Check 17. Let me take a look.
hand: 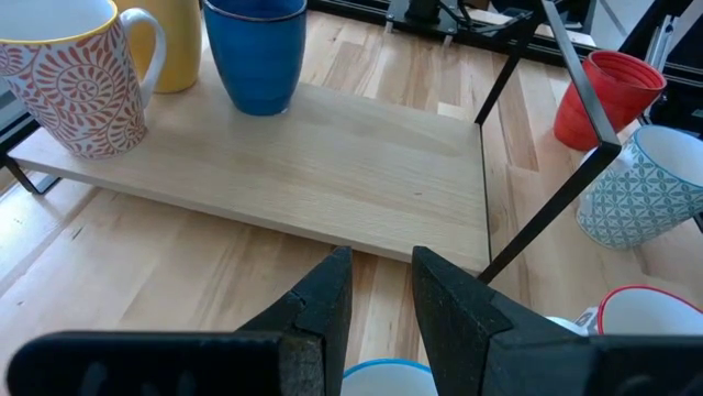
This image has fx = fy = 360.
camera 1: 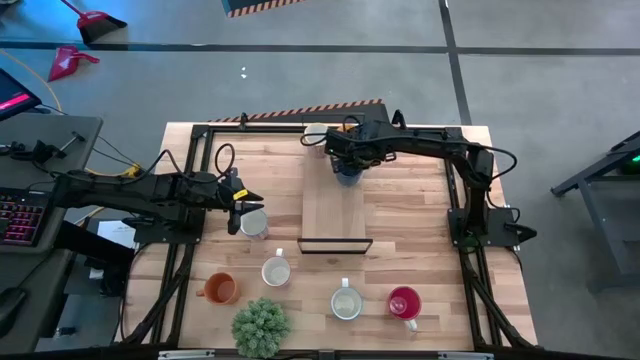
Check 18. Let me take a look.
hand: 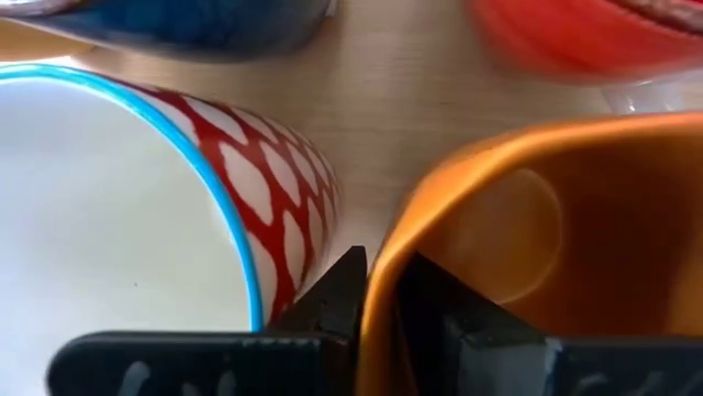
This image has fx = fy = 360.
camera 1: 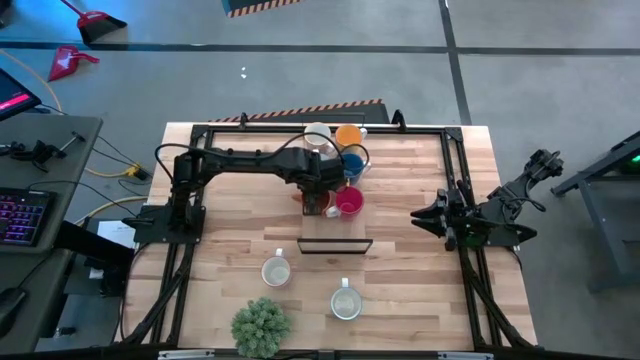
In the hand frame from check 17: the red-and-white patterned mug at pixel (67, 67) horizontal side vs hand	left
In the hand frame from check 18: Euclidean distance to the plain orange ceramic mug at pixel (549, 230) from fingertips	7 cm
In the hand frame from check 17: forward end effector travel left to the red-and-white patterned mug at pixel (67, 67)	15 cm
